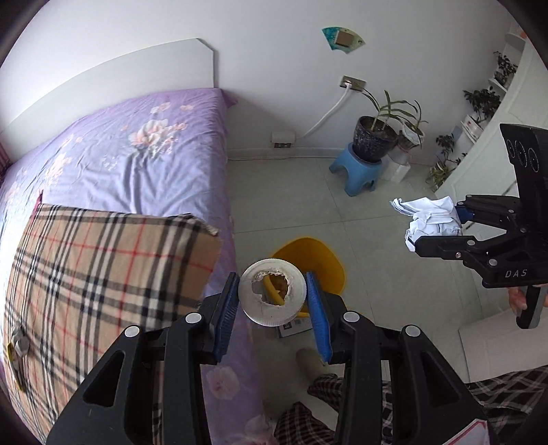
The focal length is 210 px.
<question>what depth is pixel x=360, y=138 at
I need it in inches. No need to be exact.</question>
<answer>39 in</answer>
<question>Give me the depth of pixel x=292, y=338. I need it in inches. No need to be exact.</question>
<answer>31 in</answer>
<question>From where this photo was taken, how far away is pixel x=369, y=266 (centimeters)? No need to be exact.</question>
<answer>101 cm</answer>
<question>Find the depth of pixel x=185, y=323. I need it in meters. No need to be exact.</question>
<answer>0.07 m</answer>
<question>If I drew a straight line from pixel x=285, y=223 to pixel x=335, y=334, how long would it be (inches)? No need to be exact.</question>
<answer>40 in</answer>
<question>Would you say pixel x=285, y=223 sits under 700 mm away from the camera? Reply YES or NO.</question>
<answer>NO</answer>
